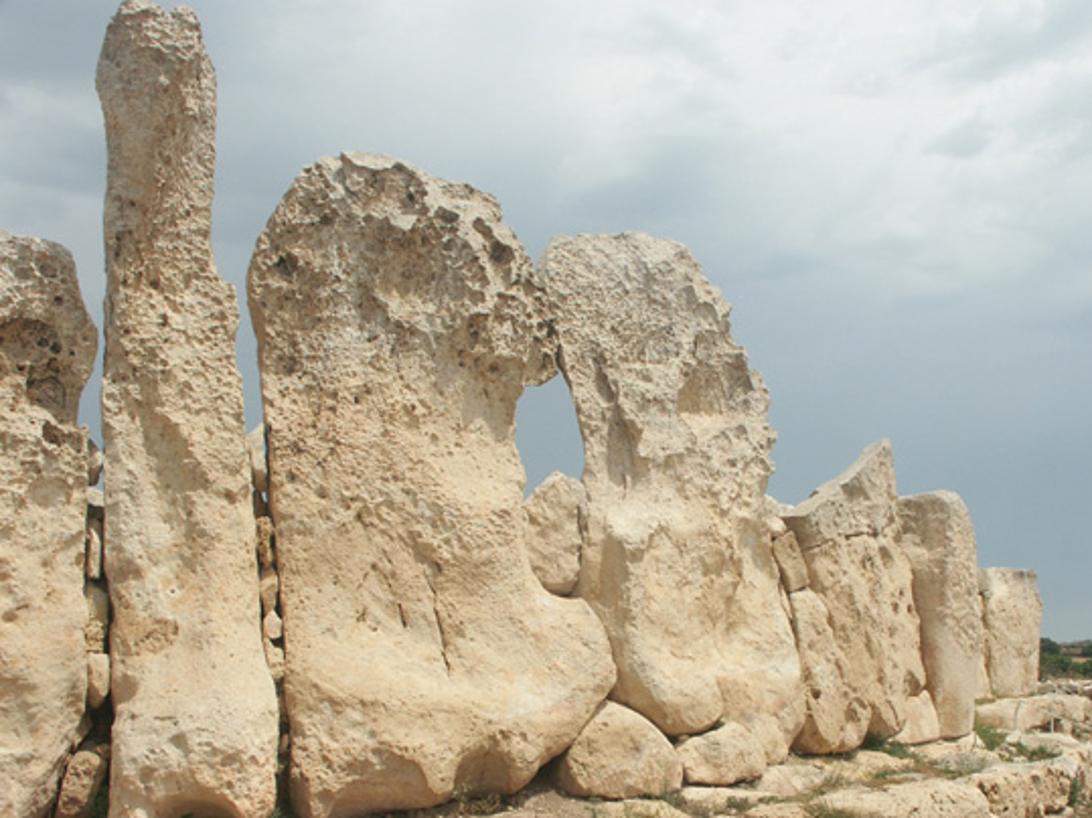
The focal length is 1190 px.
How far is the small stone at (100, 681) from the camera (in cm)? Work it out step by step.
Endpoints: (98, 652), (98, 709)
Physical span ≈ 28.7 cm
Span in pixels = 709 - 652 = 57 px
Depth = focal length × physical span / span in pixels = 1190 × 28.7 / 57 = 599.2 cm
